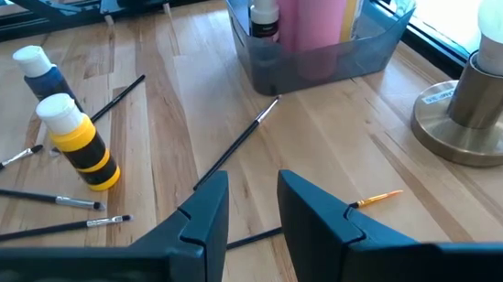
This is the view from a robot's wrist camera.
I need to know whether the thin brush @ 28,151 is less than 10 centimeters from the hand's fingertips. no
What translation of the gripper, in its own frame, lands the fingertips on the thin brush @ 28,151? left: 24 centimeters, down: 8 centimeters and forward: 20 centimeters
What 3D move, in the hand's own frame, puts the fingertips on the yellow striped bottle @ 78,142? left: 13 centimeters, down: 4 centimeters and forward: 13 centimeters
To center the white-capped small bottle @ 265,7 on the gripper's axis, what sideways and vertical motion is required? right: 3 centimeters and up: 7 centimeters
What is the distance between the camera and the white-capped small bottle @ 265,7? 33 centimeters
